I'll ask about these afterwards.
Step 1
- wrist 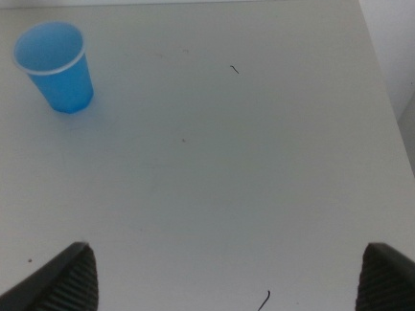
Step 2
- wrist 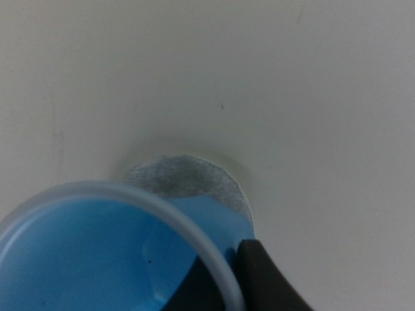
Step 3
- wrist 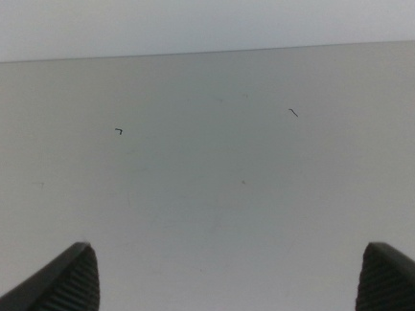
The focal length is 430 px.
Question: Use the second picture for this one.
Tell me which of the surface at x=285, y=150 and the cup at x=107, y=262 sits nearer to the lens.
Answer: Looks like the cup at x=107, y=262.

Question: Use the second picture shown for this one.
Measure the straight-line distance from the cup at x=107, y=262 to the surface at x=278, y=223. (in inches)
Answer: Straight line: 3.9 inches.

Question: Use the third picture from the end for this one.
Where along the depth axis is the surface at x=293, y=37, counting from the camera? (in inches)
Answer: The surface at x=293, y=37 sits about 21.6 inches away.

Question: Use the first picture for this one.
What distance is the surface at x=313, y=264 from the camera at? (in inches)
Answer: The depth is 15.6 inches.

